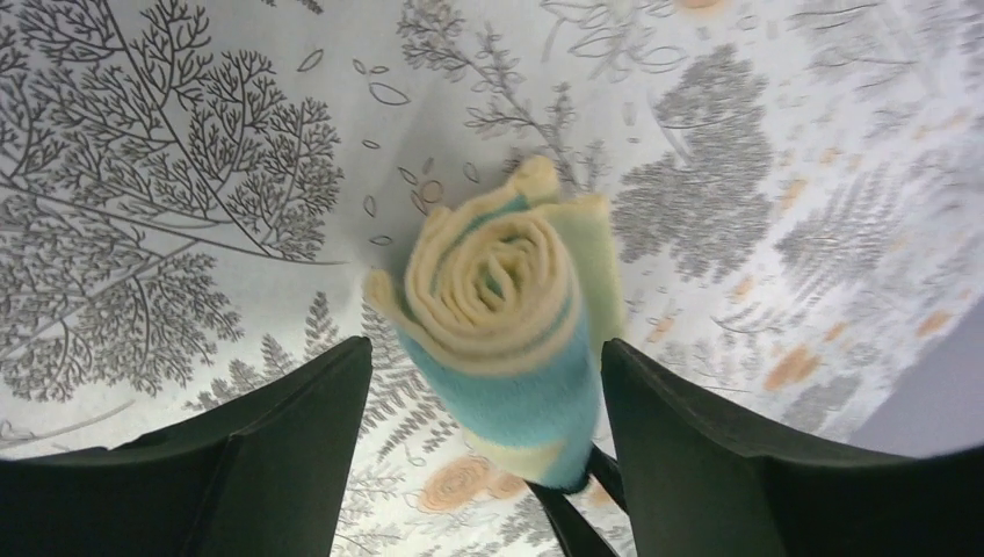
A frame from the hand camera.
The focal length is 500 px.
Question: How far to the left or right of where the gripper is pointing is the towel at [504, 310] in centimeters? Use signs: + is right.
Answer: +0.5

